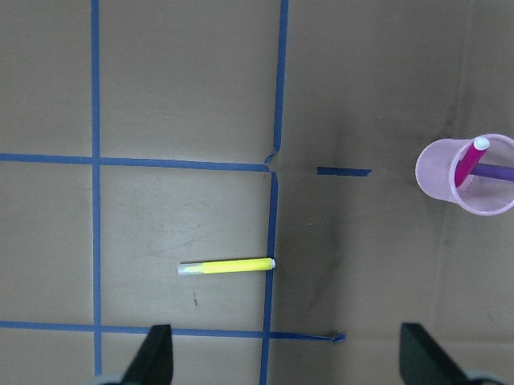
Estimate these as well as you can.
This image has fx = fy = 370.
1. In the left-right direction, how far is the pink pen from the fingers?
(A) right: 219 mm
(B) left: 219 mm
A
2. The pink pen - up or down from the gripper's centerline in the wrist image?
(A) up
(B) down
A
3. What's the along-axis gap between the gripper tips and the pink pen?
(A) 239 mm
(B) 145 mm
(C) 88 mm
(D) 53 mm
A
